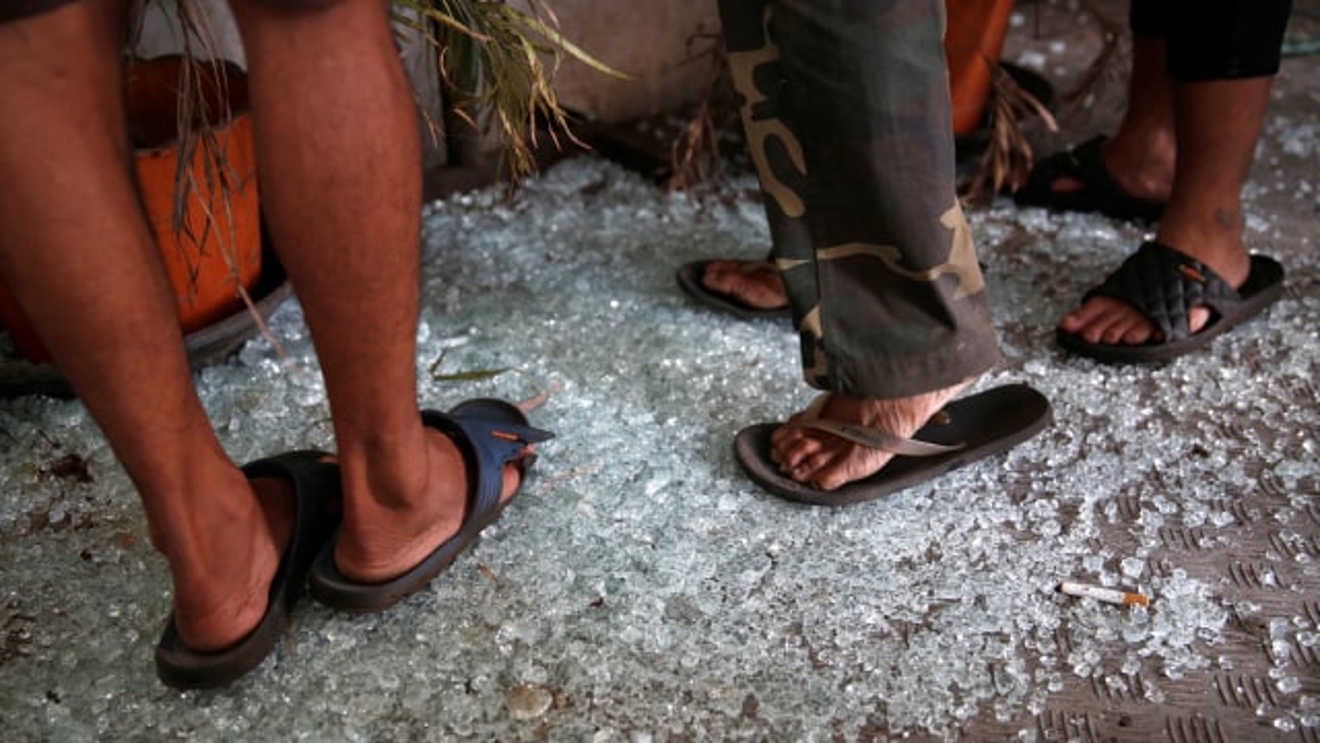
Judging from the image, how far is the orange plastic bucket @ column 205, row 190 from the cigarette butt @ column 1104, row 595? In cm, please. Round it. 86
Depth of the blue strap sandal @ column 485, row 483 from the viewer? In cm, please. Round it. 142
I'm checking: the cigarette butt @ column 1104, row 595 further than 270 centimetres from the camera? no
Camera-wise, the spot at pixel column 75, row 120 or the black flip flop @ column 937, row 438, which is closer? spot at pixel column 75, row 120
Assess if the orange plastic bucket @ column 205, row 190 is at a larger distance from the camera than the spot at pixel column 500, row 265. no
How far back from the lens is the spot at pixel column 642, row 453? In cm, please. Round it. 156
